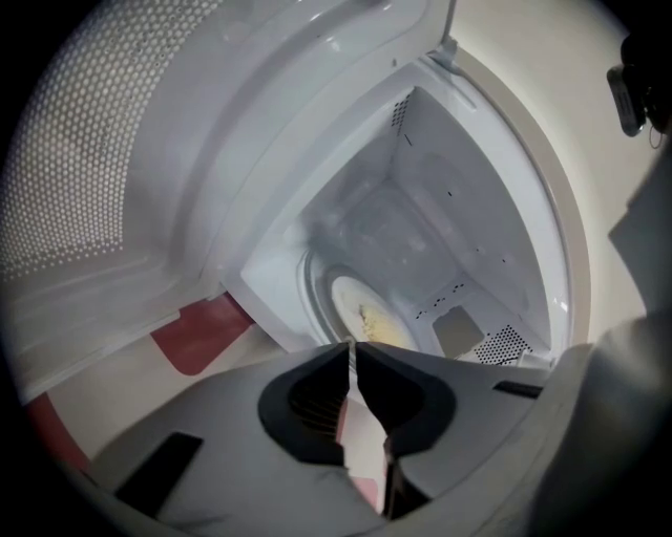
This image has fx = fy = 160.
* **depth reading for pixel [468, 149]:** 68mm
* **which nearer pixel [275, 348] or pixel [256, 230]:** Pixel [256, 230]
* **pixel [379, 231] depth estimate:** 328mm
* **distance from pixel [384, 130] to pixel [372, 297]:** 203mm
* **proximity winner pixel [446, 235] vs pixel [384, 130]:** Pixel [384, 130]
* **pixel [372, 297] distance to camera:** 232mm
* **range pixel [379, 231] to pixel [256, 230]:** 275mm
